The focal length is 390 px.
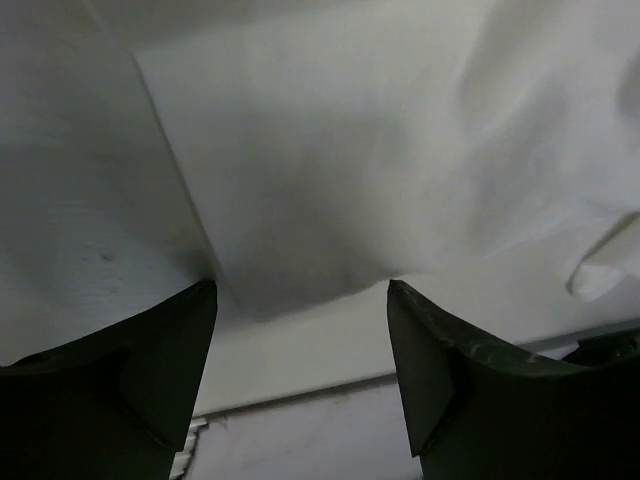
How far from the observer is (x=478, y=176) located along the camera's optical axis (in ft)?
0.530

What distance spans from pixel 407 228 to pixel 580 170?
9.0 centimetres

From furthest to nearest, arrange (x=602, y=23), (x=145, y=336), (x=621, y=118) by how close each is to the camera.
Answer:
(x=621, y=118)
(x=602, y=23)
(x=145, y=336)

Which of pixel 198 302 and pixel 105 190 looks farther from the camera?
pixel 198 302

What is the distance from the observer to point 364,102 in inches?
4.63

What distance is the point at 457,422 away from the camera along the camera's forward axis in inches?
2.87

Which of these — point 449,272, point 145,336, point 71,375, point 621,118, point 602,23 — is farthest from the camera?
point 449,272

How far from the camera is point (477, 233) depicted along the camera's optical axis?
192mm

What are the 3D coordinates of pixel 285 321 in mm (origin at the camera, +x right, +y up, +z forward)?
(-13, -37, 186)

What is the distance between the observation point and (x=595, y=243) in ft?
0.835

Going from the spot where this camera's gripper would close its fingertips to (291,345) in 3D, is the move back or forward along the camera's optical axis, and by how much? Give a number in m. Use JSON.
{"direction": "forward", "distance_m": 0.054}

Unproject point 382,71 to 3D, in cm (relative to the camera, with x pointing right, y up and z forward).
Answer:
(2.0, 4.9, 11.2)

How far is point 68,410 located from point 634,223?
31.7cm

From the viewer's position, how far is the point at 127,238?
12.2 centimetres

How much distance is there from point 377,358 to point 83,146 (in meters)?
0.212

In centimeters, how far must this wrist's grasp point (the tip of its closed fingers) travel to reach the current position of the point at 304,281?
2.0

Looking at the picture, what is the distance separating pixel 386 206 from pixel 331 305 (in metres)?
0.061

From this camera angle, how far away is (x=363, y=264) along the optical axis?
6.93 inches

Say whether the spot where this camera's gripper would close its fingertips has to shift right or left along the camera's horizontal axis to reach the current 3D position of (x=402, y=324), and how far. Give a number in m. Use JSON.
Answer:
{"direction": "right", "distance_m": 0.032}

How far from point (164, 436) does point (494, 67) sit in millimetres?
146

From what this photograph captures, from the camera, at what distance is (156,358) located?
0.095m

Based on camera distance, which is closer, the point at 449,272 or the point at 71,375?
the point at 71,375

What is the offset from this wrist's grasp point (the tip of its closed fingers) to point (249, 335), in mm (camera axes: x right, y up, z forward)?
(-24, -26, 34)

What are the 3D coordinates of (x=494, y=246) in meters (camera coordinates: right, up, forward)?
(0.096, -0.001, 0.207)

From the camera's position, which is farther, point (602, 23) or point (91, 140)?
point (602, 23)

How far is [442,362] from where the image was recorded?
0.080 meters

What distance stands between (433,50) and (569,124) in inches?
3.26
